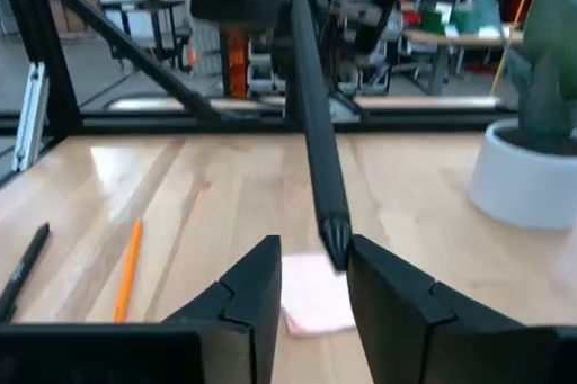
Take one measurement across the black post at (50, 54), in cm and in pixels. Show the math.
Real size ≈ 4.2 cm
Edges: (31, 61), (62, 51)
Apparent size = √((62 - 31)² + (61 - 51)²) = 33 px
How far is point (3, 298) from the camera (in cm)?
25.9
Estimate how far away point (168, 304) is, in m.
0.26
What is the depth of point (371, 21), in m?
0.25
